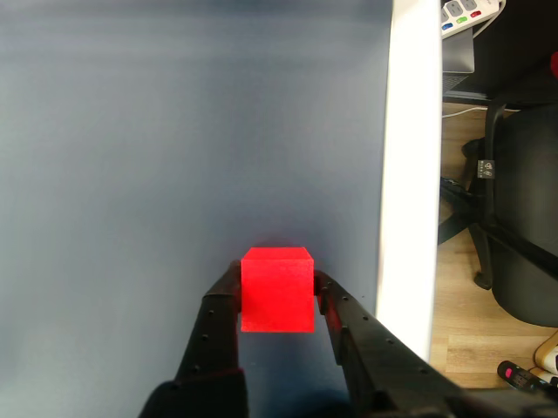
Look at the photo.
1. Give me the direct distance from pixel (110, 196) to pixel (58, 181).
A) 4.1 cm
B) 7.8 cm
A
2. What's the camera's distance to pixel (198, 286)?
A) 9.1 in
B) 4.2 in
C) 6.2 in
C
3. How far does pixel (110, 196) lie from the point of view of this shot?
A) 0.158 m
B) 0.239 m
A
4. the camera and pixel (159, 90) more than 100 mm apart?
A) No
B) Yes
B
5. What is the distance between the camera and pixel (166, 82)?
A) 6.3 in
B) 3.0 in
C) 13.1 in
A
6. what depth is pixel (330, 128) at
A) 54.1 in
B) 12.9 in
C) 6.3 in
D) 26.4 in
C
